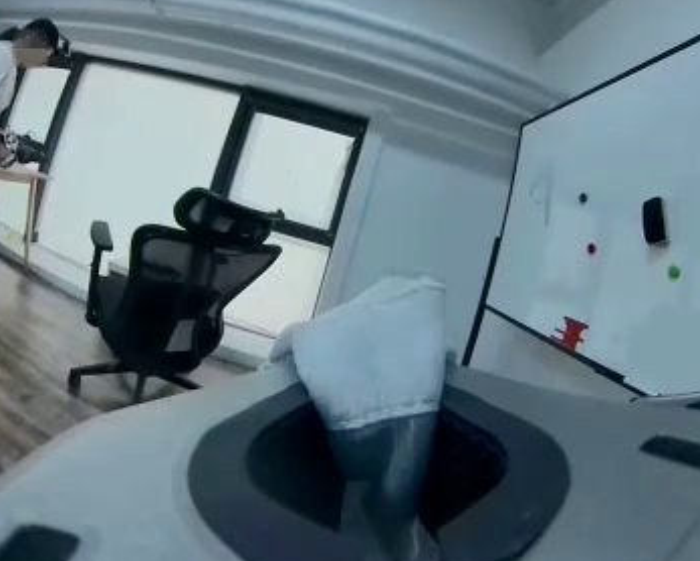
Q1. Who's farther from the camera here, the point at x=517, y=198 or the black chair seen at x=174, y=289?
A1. I think the point at x=517, y=198.

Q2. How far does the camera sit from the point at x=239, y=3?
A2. It's roughly 117 cm from the lens.

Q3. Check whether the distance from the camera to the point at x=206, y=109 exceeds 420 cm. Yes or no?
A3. no

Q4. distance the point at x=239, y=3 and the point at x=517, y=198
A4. I get 180 cm.

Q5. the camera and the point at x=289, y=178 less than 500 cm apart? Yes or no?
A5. yes

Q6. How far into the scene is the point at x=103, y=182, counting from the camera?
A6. Close to 196 cm.

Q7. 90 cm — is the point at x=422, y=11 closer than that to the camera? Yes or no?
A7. no

